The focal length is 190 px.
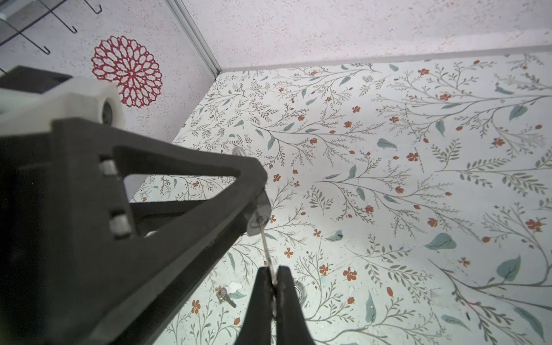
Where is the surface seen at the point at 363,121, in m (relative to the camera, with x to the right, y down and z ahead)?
(0.178, -0.087, 0.384)

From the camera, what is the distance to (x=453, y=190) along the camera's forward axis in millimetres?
272

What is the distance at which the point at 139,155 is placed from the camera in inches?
3.05

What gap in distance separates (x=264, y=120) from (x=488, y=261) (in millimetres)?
439

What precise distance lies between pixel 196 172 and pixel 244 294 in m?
0.284

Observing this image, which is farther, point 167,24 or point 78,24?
point 167,24

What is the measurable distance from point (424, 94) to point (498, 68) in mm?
116

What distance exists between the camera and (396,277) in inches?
9.79

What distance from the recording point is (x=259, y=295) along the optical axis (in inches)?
2.89

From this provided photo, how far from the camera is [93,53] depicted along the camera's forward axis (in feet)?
1.555

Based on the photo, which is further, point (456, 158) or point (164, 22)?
point (164, 22)

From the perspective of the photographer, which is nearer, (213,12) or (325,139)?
(325,139)

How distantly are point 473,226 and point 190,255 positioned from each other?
1.107 ft

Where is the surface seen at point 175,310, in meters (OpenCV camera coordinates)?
(-0.045, 0.060, 0.087)

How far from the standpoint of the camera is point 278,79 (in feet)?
1.827

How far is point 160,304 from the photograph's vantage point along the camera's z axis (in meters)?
0.084

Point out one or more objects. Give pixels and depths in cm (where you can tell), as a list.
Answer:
- thin silver key [266, 248]
- spare key [225, 295]: 31.4 cm

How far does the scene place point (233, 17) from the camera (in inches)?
22.28
